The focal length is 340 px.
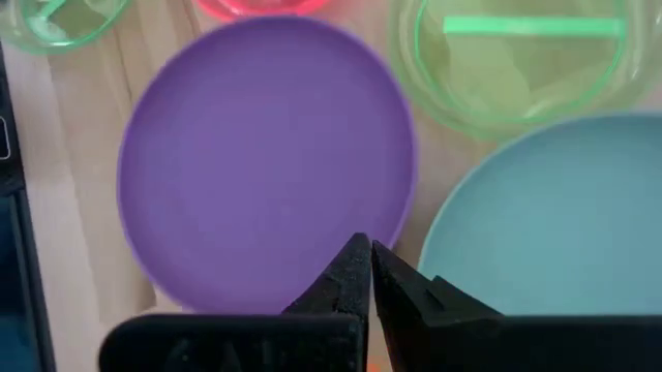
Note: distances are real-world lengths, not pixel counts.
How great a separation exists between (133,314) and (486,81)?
0.282 meters

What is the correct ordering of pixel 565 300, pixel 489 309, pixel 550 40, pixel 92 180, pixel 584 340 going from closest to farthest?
pixel 584 340 → pixel 489 309 → pixel 565 300 → pixel 550 40 → pixel 92 180

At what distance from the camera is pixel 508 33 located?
0.680 feet

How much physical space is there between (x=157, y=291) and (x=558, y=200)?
26.0 cm

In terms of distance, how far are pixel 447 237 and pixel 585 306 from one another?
8.1 cm

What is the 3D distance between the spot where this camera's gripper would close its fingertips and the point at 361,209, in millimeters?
93

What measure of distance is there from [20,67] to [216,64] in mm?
201

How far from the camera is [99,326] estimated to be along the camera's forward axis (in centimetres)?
23.9

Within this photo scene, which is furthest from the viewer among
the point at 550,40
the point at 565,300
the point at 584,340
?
the point at 550,40

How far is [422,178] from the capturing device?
0.206 m

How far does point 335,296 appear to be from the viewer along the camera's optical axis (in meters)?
0.065

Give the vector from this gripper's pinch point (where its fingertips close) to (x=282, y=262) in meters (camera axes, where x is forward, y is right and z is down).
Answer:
(0.099, -0.041, 0.028)

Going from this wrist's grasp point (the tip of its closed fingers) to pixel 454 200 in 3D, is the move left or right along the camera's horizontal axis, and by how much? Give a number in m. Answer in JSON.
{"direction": "right", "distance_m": 0.053}

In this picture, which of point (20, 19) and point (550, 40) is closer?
point (550, 40)

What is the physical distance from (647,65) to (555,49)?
4.7 centimetres

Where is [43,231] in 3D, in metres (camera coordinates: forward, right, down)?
(0.261, -0.226, 0.034)

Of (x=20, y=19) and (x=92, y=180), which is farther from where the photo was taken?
(x=20, y=19)

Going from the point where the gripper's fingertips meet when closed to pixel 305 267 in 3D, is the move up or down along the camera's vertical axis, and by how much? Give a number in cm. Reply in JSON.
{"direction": "down", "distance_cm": 2.9}

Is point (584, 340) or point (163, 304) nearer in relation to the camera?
point (584, 340)

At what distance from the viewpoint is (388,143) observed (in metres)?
0.202

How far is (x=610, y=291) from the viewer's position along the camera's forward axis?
17.5 cm

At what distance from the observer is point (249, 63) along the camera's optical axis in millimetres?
235

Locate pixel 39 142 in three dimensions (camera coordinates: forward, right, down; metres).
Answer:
(0.274, -0.241, -0.038)

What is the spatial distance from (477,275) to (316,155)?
12.0 cm

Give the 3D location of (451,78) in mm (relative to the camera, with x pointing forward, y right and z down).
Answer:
(211, 75, -69)

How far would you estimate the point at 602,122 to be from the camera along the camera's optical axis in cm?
16.4

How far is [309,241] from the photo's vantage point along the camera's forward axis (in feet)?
0.683
